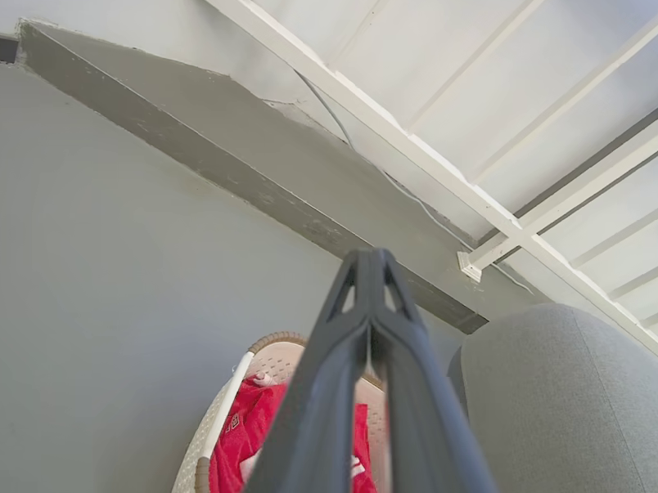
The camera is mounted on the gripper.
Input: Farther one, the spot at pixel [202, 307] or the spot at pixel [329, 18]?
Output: The spot at pixel [329, 18]
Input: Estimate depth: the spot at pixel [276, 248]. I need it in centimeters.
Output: 74.2cm
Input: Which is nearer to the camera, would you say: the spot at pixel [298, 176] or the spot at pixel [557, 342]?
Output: The spot at pixel [557, 342]
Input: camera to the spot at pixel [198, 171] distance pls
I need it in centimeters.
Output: 72.9cm
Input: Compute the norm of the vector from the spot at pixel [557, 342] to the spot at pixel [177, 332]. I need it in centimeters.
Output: 55.1cm
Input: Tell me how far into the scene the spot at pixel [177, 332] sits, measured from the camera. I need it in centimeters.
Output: 54.1cm
